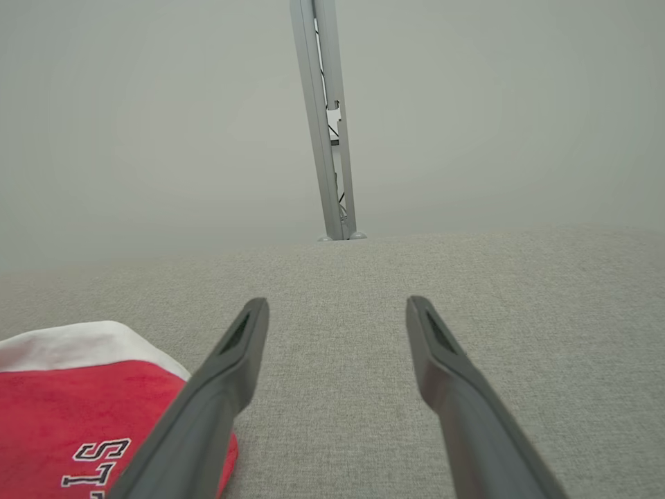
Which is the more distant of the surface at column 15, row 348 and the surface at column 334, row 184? the surface at column 334, row 184
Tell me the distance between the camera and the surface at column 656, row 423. 6.8in
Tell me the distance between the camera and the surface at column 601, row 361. 8.4in
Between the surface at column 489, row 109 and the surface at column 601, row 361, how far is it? 20.5in
